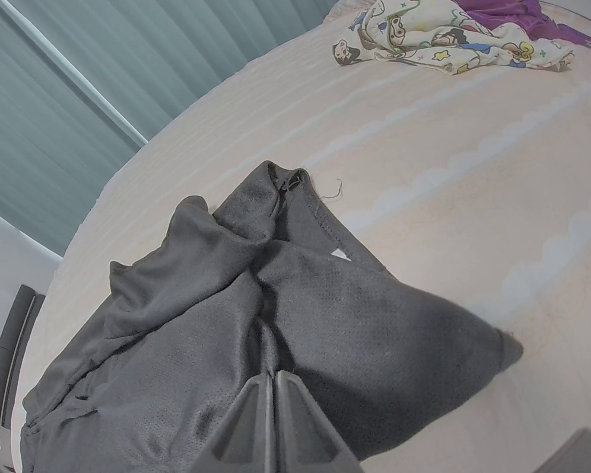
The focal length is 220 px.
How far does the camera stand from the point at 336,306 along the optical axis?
98mm

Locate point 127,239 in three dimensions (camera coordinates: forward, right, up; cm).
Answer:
(29.8, -26.7, 0.0)

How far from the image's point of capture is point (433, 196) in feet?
0.390

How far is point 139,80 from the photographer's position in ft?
3.384

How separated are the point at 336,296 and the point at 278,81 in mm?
472

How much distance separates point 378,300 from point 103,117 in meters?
1.819

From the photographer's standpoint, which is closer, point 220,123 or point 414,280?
point 414,280

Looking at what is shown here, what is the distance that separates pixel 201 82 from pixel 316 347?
5.323 ft

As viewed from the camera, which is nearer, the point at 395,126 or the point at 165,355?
the point at 165,355

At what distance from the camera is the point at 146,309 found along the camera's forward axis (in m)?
0.132

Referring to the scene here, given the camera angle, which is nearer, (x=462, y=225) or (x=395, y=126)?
(x=462, y=225)

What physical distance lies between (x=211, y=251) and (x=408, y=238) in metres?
0.112

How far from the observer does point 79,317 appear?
9.42 inches

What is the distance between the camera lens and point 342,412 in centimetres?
7.4

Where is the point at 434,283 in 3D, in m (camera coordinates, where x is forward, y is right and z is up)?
(0.092, 0.063, -0.020)

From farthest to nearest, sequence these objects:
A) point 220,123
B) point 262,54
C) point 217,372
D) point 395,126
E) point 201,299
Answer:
point 262,54
point 220,123
point 395,126
point 201,299
point 217,372

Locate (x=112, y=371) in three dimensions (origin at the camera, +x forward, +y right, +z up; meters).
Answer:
(0.130, -0.153, -0.112)

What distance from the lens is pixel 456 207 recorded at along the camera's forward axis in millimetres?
109

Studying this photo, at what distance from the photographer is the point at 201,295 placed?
4.56 inches

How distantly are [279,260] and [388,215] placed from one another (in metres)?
0.067

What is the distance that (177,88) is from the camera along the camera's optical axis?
3.825 feet

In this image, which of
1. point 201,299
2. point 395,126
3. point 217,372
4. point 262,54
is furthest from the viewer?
point 262,54

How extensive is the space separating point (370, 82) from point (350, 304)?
266mm
